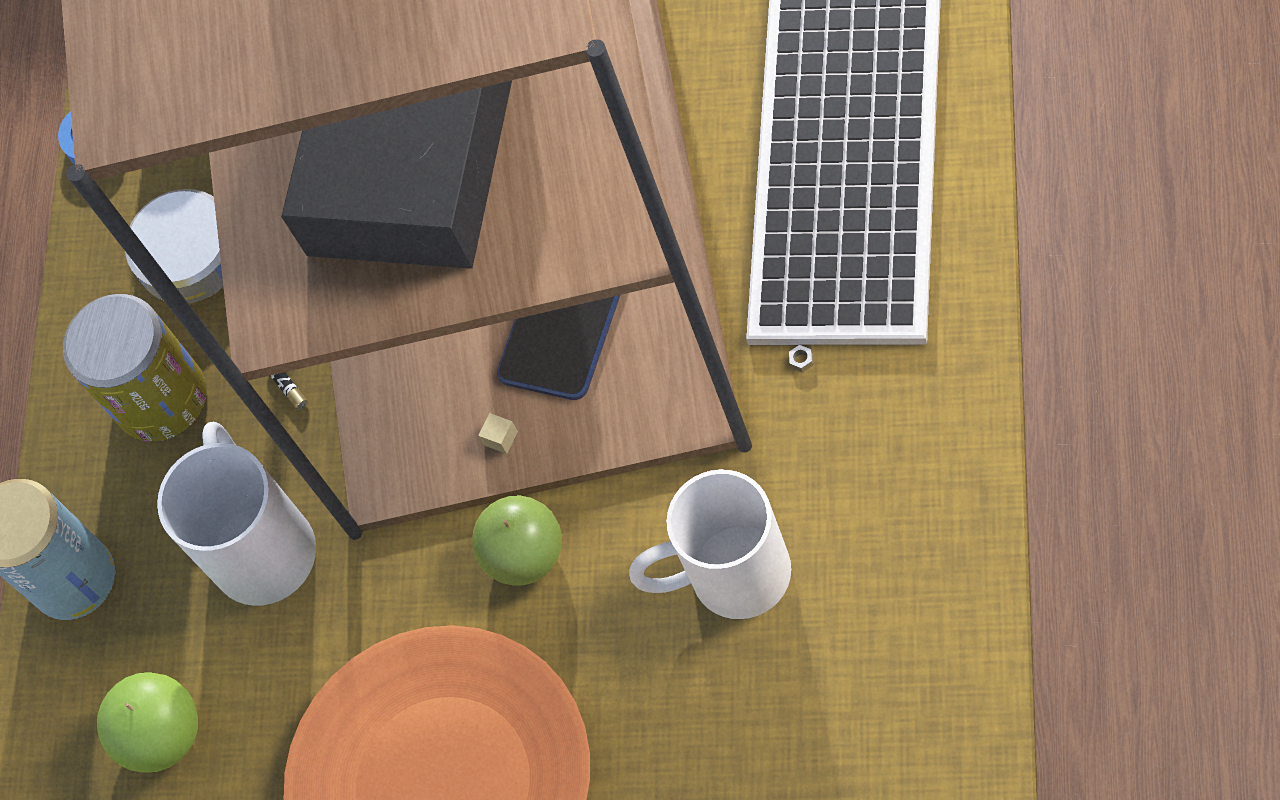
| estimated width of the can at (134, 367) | 0.07 m. |
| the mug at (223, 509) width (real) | 0.08 m. |
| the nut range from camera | 1.95 m. |
